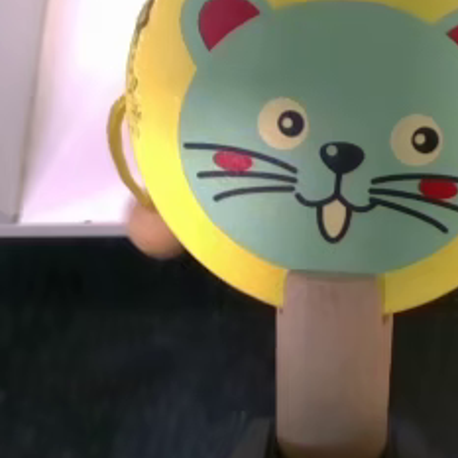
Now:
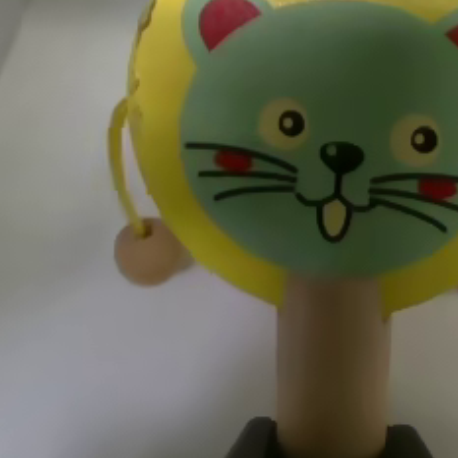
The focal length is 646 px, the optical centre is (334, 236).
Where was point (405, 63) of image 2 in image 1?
moved
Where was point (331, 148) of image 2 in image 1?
moved
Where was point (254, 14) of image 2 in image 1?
moved
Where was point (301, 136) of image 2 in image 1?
moved
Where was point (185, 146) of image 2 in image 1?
moved
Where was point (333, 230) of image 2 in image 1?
moved
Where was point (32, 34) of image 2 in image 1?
out of view
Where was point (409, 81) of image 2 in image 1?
moved
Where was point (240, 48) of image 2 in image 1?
moved
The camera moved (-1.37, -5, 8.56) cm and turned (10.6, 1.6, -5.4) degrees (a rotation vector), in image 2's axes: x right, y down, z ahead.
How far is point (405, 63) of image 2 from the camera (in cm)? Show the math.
In image 1: it moved, so can't triangulate
Depth ≈ 7.3 cm
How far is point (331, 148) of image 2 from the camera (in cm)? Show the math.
In image 1: it moved, so can't triangulate
Depth ≈ 7.5 cm
